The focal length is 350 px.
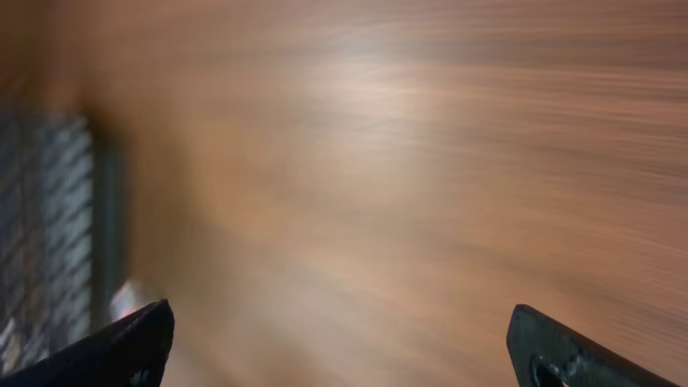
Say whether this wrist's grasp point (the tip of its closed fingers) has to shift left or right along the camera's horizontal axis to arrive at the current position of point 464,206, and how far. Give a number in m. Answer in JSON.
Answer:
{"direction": "right", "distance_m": 0.069}

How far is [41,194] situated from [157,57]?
0.663 feet

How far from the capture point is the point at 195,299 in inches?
14.43

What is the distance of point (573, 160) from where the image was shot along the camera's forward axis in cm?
16.3

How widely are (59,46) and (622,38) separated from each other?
0.709 meters

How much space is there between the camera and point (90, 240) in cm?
44.5

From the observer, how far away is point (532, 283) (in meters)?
0.177

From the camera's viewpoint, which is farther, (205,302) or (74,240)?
(74,240)

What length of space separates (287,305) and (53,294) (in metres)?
0.340

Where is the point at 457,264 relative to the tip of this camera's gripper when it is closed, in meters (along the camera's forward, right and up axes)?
(0.104, 0.067, -0.007)

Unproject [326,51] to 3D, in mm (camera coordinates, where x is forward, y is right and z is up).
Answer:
(241, -10, 98)

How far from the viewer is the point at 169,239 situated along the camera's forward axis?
389mm

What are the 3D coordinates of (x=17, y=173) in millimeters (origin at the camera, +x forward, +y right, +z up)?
(366, -342, 20)

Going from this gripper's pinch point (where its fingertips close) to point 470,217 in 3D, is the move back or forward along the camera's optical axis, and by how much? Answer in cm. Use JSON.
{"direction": "forward", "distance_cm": 9.8}

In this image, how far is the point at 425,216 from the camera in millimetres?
208

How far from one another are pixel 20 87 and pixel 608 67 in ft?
2.807

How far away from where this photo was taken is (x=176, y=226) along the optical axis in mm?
376

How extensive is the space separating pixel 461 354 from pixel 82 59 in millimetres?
602

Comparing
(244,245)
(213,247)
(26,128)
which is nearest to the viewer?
(244,245)

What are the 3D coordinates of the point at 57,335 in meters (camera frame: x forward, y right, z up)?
(0.439, -0.360, -0.183)

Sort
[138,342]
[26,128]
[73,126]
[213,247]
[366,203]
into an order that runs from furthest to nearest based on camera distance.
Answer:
1. [73,126]
2. [26,128]
3. [213,247]
4. [366,203]
5. [138,342]

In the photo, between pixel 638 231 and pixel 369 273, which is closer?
pixel 638 231

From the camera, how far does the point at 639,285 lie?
0.152 meters

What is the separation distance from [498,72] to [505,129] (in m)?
0.030

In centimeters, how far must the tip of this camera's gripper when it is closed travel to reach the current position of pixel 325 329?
18.0

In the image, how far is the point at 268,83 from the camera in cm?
27.8

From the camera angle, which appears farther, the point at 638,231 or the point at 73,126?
the point at 73,126
